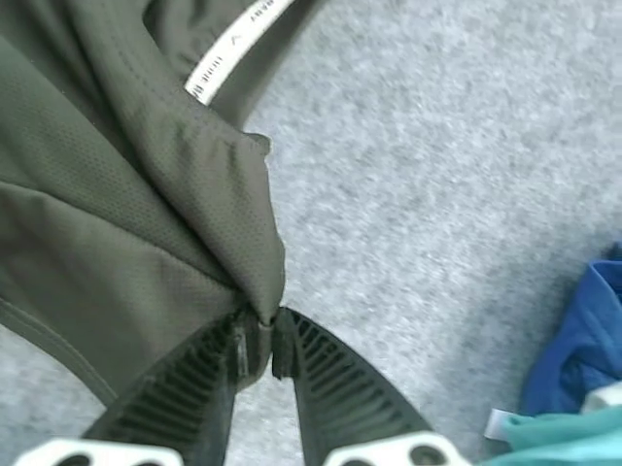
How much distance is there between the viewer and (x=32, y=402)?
0.171 meters

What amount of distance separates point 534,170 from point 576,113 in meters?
0.033

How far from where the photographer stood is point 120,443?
2.97 inches

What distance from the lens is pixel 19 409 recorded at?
0.171 m

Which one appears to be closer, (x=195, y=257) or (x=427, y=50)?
(x=195, y=257)

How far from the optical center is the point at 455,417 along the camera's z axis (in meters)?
0.201

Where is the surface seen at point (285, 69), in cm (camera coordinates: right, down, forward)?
(-0.7, -6.3, 17.6)

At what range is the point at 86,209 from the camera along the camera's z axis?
136mm

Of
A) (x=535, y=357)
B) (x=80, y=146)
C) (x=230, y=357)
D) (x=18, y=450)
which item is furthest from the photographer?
(x=535, y=357)

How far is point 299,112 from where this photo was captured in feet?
0.586

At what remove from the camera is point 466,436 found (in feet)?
0.665

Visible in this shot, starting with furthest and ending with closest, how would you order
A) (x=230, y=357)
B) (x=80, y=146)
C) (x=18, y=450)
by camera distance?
(x=18, y=450), (x=80, y=146), (x=230, y=357)

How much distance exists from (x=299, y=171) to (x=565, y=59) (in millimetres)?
130

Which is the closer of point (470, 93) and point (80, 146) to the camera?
point (80, 146)

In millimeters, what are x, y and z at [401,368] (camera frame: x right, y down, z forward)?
(43, 62, 195)

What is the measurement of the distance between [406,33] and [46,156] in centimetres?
14.3

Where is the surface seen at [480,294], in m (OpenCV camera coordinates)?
(0.079, 0.030, 0.199)

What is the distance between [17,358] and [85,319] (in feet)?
0.145

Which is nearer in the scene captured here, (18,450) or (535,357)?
(18,450)

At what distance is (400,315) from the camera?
19.3 centimetres

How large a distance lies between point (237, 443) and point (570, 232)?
0.175 meters

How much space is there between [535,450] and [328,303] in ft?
0.310

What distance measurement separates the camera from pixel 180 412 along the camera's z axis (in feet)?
0.281
